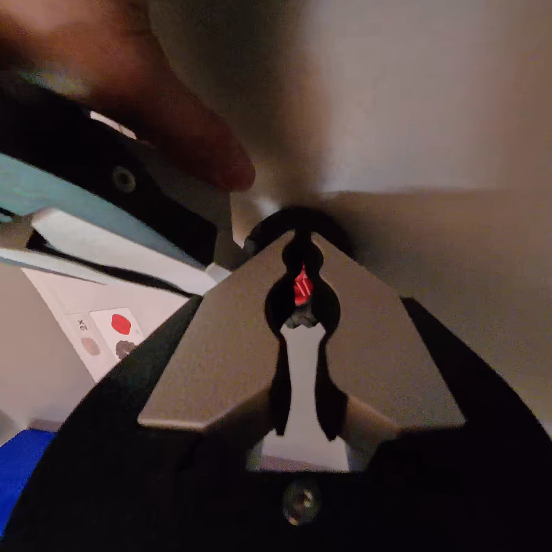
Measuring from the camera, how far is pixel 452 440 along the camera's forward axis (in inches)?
2.37

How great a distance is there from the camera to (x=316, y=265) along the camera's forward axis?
12.0cm

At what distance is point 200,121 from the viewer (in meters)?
0.102

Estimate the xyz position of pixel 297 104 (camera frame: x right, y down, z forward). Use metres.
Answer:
(0.011, -0.075, 0.147)

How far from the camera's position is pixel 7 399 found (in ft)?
1.057

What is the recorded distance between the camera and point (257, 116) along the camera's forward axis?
0.154 m

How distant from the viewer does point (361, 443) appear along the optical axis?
70 mm

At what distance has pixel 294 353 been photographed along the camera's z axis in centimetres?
20.9

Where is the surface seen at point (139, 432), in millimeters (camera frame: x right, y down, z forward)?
(-25, 29, 67)

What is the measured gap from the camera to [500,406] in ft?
0.211

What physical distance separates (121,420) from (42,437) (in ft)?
1.068

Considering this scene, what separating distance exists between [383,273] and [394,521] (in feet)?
0.438

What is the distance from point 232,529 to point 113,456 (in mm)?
27

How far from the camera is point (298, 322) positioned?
0.543 feet

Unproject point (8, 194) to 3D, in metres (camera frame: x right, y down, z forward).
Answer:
(-0.051, -0.016, 0.071)

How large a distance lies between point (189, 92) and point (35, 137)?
0.050 metres
